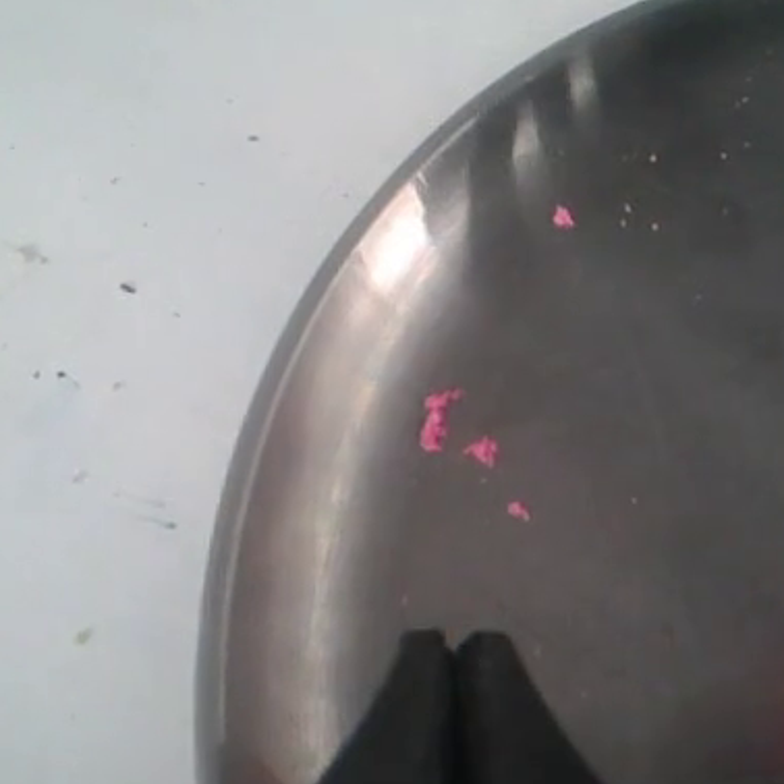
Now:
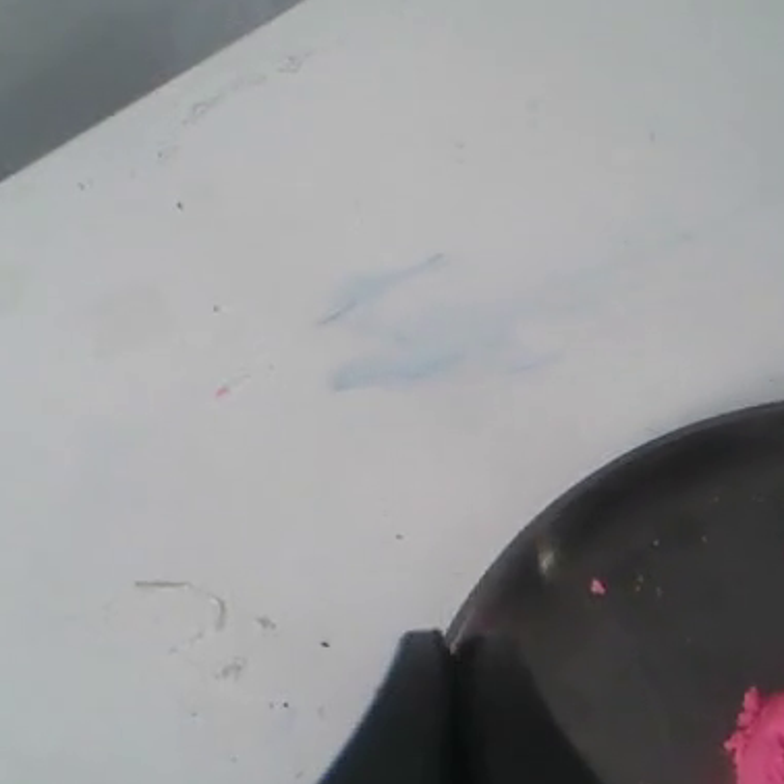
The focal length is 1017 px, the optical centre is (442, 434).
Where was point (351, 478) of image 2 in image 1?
[178, 50]
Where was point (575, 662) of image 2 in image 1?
[523, 321]
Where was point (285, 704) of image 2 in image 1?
[59, 373]
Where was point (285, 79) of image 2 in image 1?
out of view
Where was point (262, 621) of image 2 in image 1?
[26, 251]
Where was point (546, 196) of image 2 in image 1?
out of view
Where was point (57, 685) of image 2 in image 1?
out of view
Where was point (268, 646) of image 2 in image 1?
[35, 287]
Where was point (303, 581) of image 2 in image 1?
[96, 196]
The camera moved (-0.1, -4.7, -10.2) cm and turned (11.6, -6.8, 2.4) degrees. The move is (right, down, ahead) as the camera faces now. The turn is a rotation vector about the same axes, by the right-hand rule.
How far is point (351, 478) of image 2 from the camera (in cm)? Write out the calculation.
Same point in image 1: (178, 50)
Lens distortion: small
Without the rotation = (178, 50) rotated by (-11.6, 6.8, -2.4) degrees = (303, 285)
Disparity in y = 285 - 478 = -193 px
Pixels from centre = 285 - 434 = -149 px
Depth = (focal length * move down - pixels from centre * move ahead) / disparity = (1017 * (-4.7) - (-149) * (-10.2)) / (-193) = (-4779.9 - 1519.8) / (-193) = -6299.7 / (-193) = 32.6 cm
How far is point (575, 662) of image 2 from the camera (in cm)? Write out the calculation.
Same point in image 1: (523, 321)
Lens distortion: small
Without the rotation = (523, 321) rotated by (-11.6, 6.8, -2.4) degrees = (646, 522)
Disparity in y = 522 - 662 = -140 px
Pixels from centre = 522 - 434 = 88 px
Depth = (focal length * move down - pixels from centre * move ahead) / disparity = (1017 * (-4.7) - 88 * (-10.2)) / (-140) = (-4779.9 - (-897.6)) / (-140) = -3882.3 / (-140) = 27.7 cm
